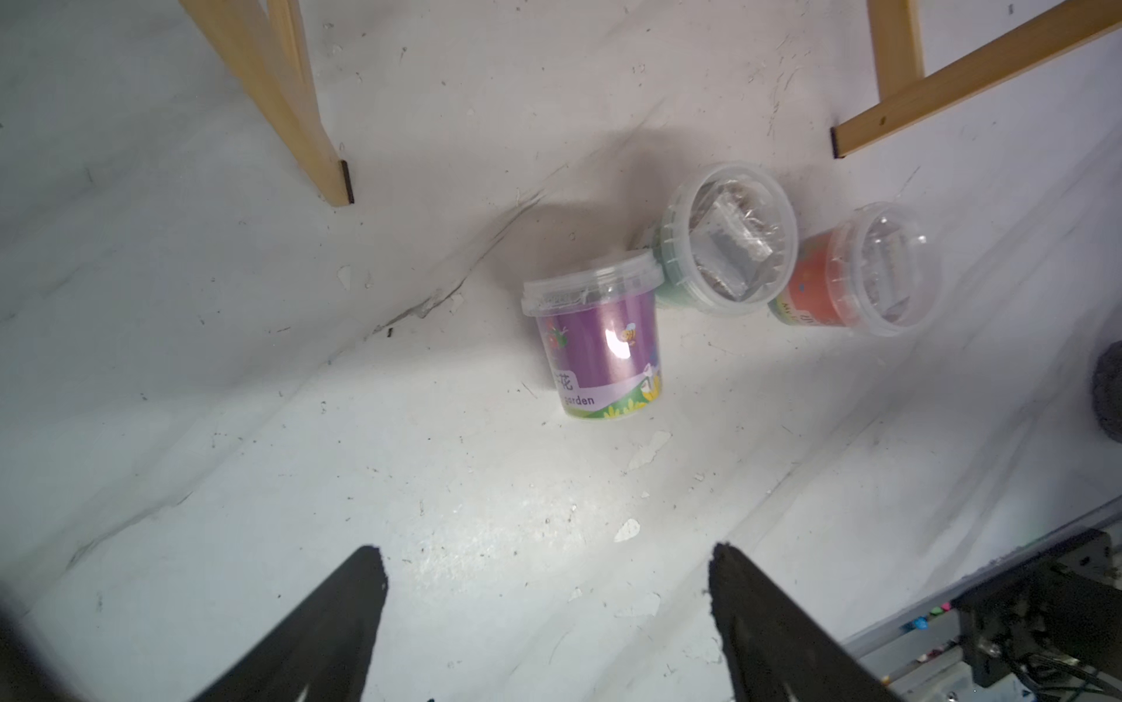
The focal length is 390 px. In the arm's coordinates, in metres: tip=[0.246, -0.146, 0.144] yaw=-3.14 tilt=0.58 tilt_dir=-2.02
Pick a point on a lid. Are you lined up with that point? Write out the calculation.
Lid: pixel (625, 274)
Spot straight below the gripper: (488, 455)
Error right in the picture ≈ 0.051 m
Error up in the picture ≈ 0.084 m
Picture right, in the arm's axes = (cos(yaw), sin(yaw)) = (cos(-3.14), sin(-3.14)) = (-1.000, -0.002)
Picture up, in the arm's axes = (-sin(yaw), cos(yaw)) = (0.002, -1.000)
Move = error right × picture right + error up × picture up = 0.051 × (-1.000, -0.002) + 0.084 × (0.002, -1.000) = (-0.051, -0.084) m
Goal = tip + move = (0.246, -0.146) + (-0.051, -0.084) = (0.195, -0.230) m
Length of the move = √((-0.051)² + (-0.084)²) = 0.098 m
Lined up (within 0.02 m)? 0.098 ≥ 0.02, so no
